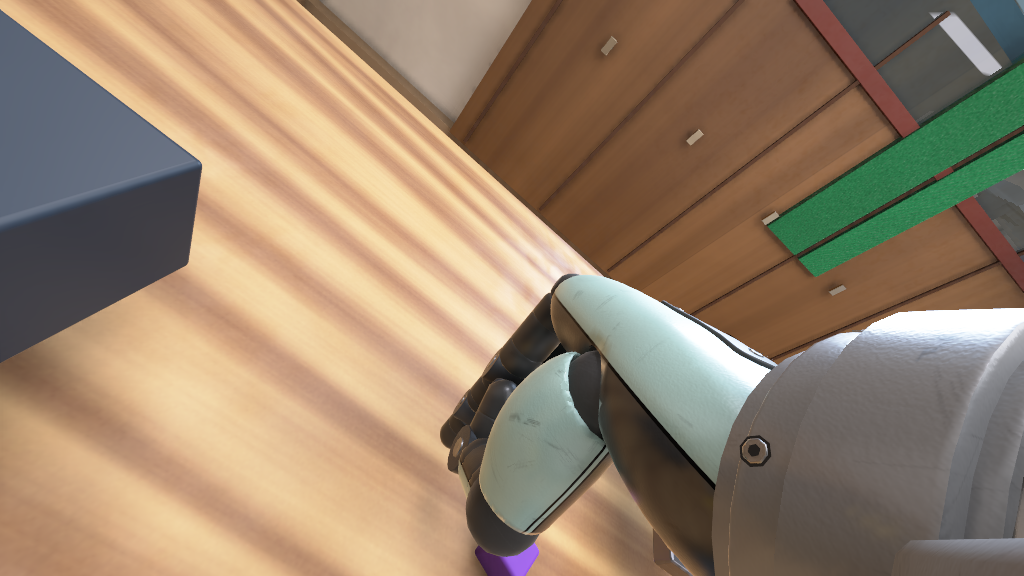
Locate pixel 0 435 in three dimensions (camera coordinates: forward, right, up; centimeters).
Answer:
(11.5, -16.0, -4.6)

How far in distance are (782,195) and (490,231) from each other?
5.704 feet

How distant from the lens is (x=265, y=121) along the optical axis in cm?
25.4

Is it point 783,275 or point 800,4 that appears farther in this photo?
point 783,275

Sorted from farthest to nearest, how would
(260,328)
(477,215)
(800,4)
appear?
1. (800,4)
2. (477,215)
3. (260,328)

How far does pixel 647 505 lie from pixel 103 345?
0.644 ft

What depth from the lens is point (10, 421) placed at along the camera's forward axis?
11.8 centimetres

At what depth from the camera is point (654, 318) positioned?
8.6cm

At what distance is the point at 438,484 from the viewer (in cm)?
18.9

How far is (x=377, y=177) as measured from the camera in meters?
0.294

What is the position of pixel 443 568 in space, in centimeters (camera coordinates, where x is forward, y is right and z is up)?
(16.9, -3.2, -12.9)

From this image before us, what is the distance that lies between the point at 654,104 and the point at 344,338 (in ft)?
5.503

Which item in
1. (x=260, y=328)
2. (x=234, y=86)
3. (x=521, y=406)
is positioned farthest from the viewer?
(x=234, y=86)

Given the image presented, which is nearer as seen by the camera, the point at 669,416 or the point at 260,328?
the point at 669,416

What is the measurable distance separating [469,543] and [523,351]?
4.34 inches

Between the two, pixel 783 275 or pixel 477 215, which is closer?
pixel 477 215

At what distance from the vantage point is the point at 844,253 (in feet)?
5.300

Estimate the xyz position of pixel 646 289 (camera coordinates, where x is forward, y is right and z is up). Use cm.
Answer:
(200.8, 73.4, -0.8)

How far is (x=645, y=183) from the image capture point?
1702 millimetres

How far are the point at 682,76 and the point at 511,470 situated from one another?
1742 mm

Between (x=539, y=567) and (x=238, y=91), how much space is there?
0.355 m

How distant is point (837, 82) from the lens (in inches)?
52.37

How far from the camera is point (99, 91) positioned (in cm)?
9.6
